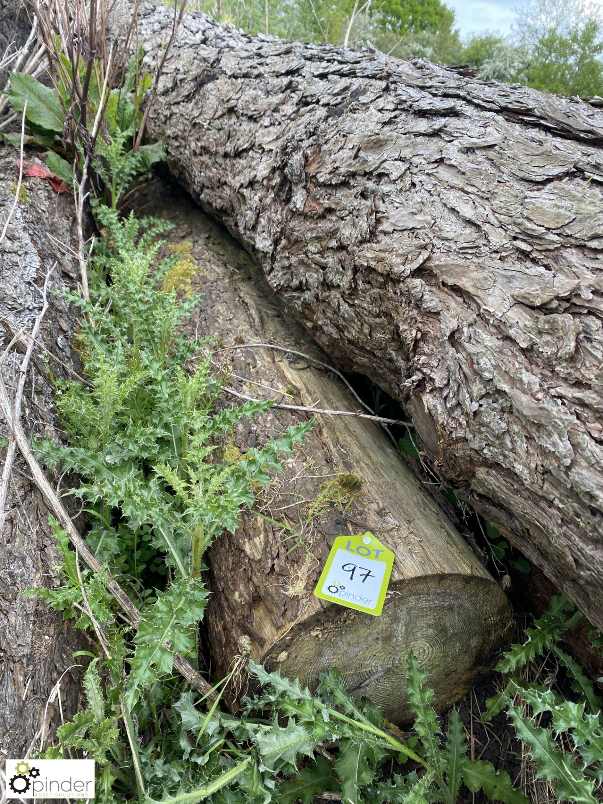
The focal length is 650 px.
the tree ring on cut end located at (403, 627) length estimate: 15 in
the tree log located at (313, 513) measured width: 14 in
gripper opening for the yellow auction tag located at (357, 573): 4 in
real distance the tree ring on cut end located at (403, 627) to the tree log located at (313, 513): 9 in
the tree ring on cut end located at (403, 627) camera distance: 40 in
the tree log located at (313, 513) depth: 42 in
